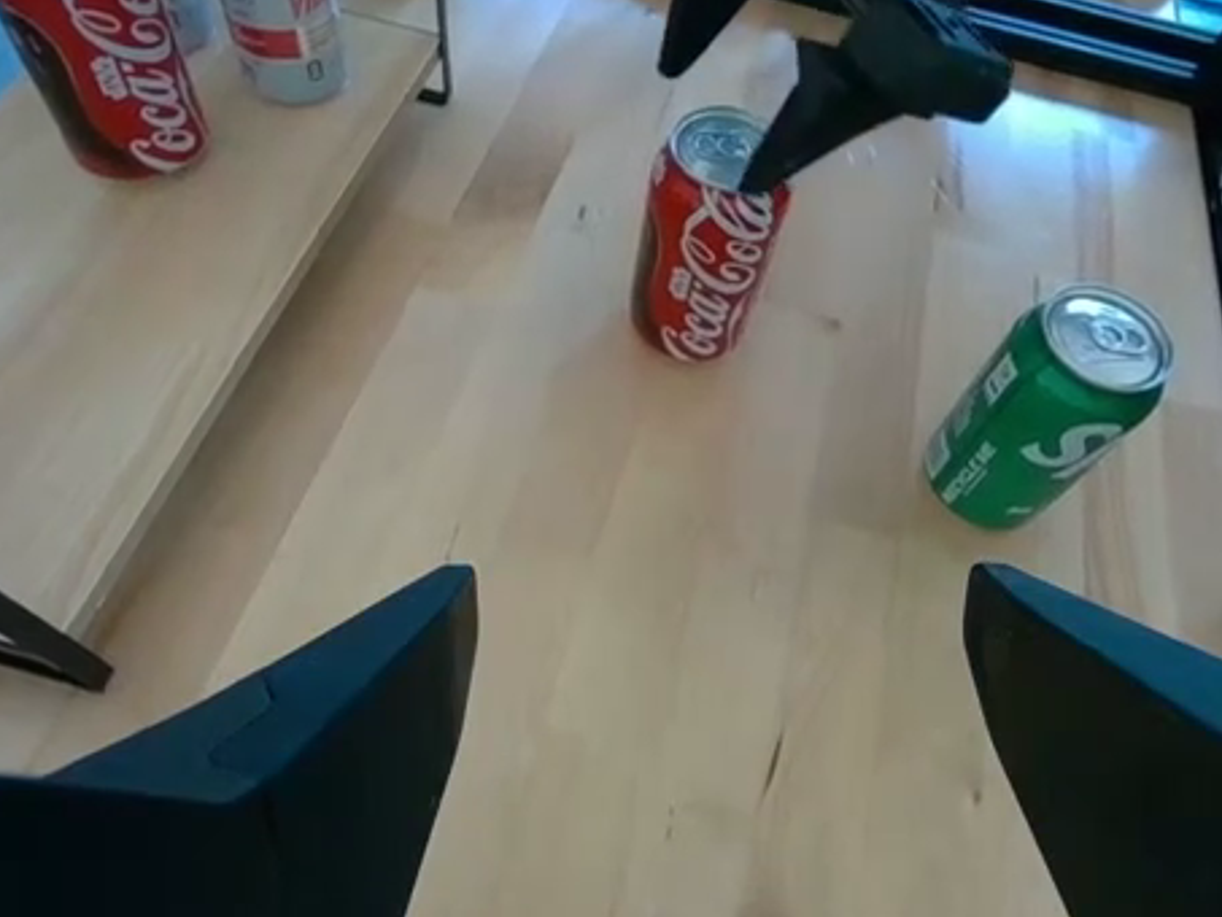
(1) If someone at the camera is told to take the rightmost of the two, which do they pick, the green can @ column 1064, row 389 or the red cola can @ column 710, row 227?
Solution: the green can
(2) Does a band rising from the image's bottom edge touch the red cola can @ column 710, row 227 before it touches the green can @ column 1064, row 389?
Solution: no
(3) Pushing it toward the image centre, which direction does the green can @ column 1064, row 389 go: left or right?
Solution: left
